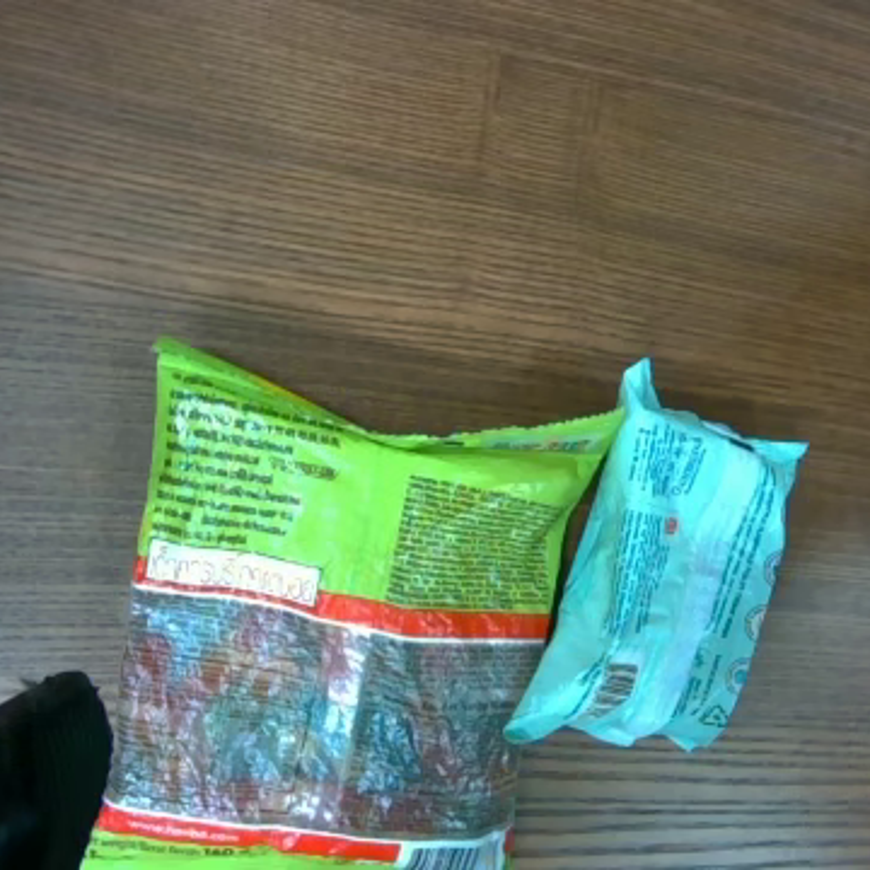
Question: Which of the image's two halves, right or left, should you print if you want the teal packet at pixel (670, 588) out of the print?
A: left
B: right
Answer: A

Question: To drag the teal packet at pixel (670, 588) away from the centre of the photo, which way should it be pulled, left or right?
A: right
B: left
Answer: A

